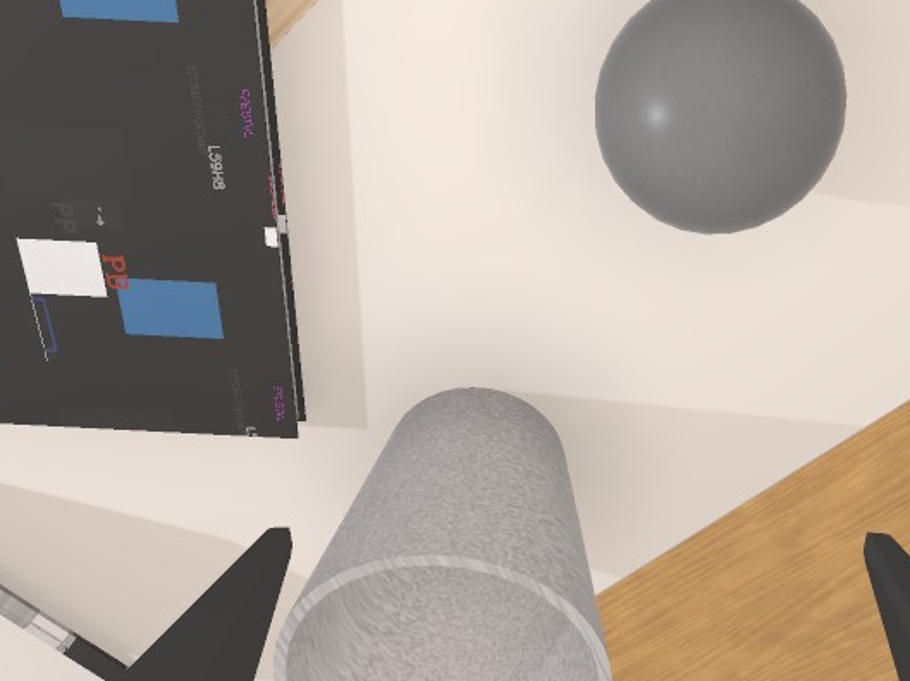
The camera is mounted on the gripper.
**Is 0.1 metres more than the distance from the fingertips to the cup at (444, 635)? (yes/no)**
No

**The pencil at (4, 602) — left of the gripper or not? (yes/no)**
Yes

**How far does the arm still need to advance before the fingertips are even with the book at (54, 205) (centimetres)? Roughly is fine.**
The book at (54, 205) is 13 centimetres ahead.

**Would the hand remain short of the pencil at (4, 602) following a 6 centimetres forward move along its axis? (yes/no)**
Yes

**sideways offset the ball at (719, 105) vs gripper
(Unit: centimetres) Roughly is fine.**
From here, 3 centimetres right.

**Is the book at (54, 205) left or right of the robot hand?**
Going by the photo, left.

